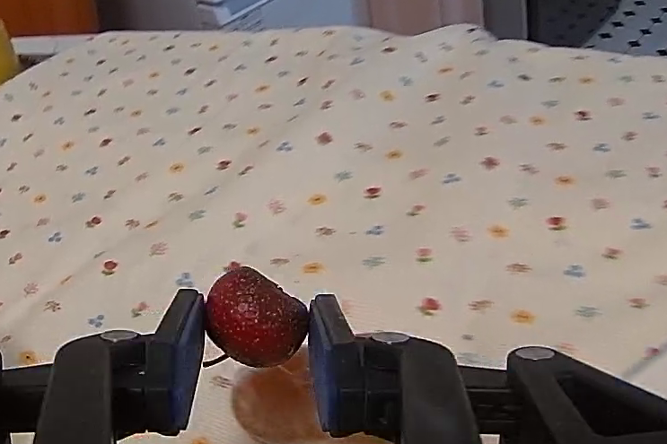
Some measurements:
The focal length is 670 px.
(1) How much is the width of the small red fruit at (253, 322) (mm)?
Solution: about 21 millimeters
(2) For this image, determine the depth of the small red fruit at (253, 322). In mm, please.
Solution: about 129 millimeters
